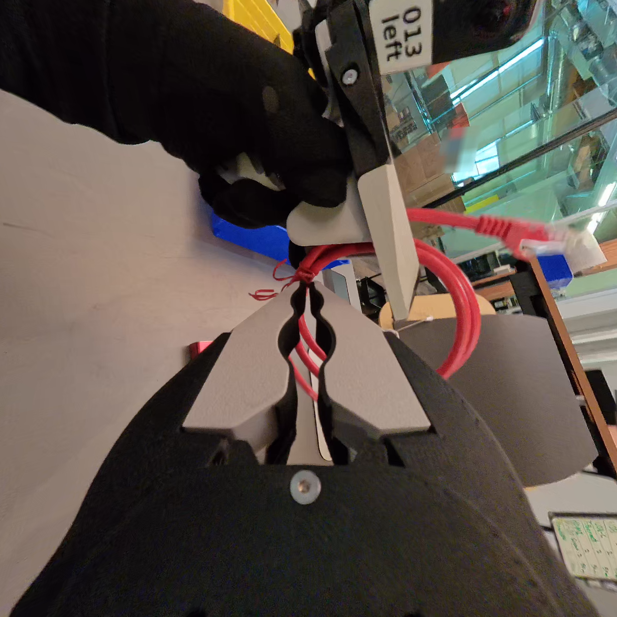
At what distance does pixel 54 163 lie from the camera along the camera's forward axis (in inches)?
11.60

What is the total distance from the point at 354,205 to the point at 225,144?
88 millimetres

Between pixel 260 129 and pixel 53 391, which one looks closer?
pixel 260 129

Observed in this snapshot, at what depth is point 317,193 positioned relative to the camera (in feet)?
0.39

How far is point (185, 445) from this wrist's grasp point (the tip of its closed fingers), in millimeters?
108

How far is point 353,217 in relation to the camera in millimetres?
122

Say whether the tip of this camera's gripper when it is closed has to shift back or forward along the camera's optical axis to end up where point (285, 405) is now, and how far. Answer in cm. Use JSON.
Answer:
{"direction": "back", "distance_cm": 8.3}

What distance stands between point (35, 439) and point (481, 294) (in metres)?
2.90

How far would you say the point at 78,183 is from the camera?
1.010 ft

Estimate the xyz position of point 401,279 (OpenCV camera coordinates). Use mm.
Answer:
(40, -12, 112)

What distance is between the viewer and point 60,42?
0.13 meters

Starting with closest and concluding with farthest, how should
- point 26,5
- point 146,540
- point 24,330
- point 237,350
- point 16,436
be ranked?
point 146,540, point 237,350, point 26,5, point 16,436, point 24,330

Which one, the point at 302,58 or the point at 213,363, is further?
the point at 302,58

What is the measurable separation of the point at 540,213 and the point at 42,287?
5458mm

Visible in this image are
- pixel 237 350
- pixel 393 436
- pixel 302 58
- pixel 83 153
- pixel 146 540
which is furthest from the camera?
pixel 83 153

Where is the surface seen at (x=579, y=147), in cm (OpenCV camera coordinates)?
(384.6, -229.4, 367.7)

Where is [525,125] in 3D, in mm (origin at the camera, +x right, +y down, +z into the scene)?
(3566, -3002, 4246)

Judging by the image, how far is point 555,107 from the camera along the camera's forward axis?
3905 millimetres

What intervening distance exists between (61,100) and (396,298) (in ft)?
0.70

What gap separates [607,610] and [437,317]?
20.168 feet

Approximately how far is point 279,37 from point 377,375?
3.450ft

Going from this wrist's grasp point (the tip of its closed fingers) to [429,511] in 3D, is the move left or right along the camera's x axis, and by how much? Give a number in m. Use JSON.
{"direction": "right", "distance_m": 0.021}

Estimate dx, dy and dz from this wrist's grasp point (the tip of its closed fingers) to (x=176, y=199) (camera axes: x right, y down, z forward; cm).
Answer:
(-20.7, -15.7, 25.3)

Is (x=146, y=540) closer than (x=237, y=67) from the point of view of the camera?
Yes

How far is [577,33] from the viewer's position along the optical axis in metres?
3.42

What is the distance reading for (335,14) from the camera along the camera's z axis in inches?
4.30

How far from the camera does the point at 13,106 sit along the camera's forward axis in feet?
0.92
